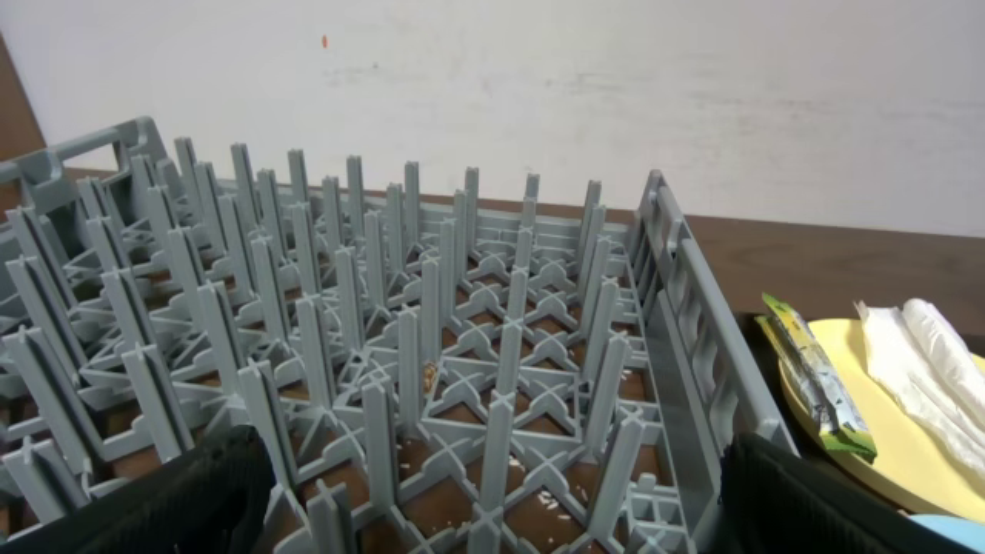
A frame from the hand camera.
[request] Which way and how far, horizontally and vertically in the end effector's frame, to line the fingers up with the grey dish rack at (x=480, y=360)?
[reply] You'd move 1 centimetre left and 13 centimetres down.
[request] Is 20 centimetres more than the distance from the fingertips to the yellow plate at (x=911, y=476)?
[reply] No
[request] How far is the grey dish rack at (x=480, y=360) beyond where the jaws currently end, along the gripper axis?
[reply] 21 centimetres from the fingertips.
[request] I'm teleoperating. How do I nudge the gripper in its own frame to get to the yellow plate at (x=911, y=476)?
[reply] You'd move 24 centimetres right, 16 centimetres down and 14 centimetres forward.
